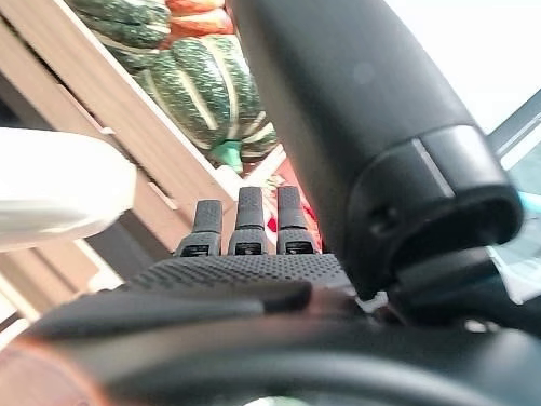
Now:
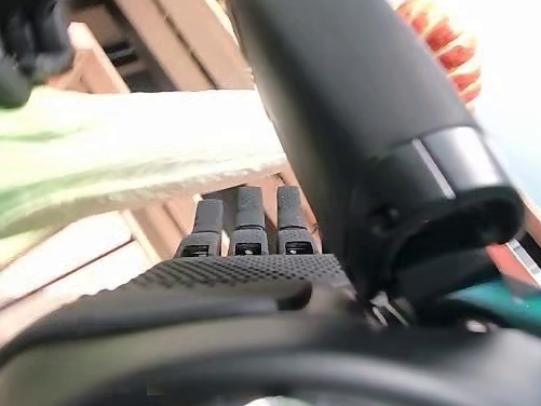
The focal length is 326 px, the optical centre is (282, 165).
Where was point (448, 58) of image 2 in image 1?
hidden
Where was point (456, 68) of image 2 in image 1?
hidden
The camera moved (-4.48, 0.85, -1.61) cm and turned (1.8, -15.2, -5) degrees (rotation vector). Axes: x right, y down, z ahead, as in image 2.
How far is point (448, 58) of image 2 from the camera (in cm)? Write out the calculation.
In image 1: hidden, so can't triangulate
Estimated depth ≈ 42.8 cm
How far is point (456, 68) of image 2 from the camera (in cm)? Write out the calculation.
In image 1: hidden, so can't triangulate
Estimated depth ≈ 43.2 cm
